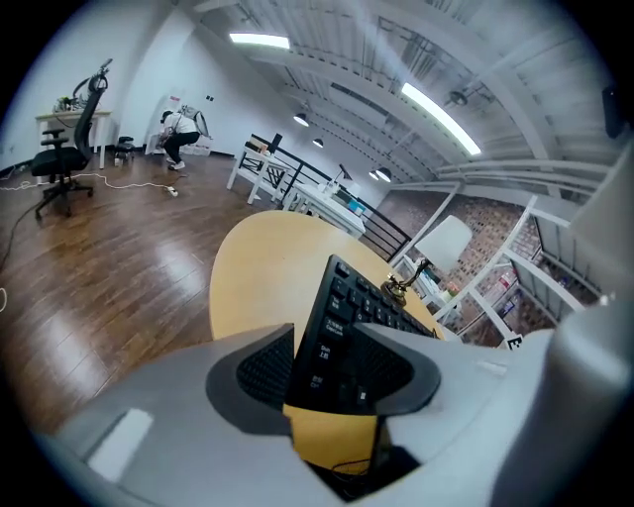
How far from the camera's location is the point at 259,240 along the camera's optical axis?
1.289 feet

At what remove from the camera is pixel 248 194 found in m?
2.45

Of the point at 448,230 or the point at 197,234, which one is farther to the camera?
the point at 197,234

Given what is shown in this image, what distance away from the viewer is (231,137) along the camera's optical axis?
3.28 meters

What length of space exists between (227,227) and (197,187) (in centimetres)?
99.5

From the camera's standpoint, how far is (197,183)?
5.807 ft

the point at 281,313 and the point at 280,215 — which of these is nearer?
the point at 281,313

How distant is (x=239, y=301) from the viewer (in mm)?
229

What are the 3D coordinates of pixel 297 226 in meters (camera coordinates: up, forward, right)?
(0.108, 0.617, -0.092)

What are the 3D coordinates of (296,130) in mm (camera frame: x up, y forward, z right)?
(4441, 4535, -832)

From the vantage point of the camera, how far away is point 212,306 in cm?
19.4

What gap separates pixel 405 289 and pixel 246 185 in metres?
3.23

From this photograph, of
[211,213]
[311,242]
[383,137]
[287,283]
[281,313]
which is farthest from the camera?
[383,137]

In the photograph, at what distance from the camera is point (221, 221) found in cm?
150.4

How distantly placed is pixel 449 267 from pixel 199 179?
304.0cm

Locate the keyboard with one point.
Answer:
(343,331)

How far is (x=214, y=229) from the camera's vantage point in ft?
4.41

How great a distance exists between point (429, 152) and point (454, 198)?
123.5cm
